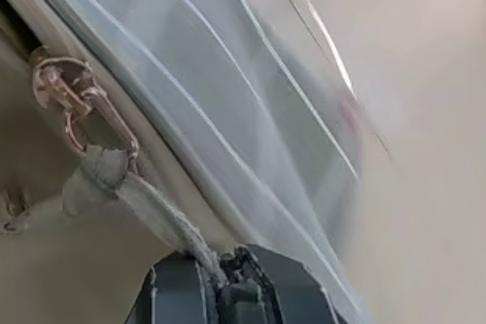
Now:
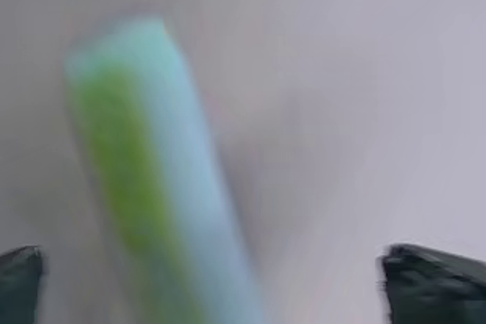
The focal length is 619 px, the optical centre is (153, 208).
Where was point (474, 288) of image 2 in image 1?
on the gripper
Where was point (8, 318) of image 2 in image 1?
on the gripper
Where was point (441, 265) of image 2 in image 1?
on the gripper
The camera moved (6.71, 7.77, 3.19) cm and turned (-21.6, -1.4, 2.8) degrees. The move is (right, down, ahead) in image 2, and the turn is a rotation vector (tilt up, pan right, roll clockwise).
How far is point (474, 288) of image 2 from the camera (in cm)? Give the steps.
Match in image 1: it moves with the camera, so can't triangulate
Estimated depth: about 7.5 cm
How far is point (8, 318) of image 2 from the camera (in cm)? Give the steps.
Match in image 1: it moves with the camera, so can't triangulate
Estimated depth: about 8.2 cm
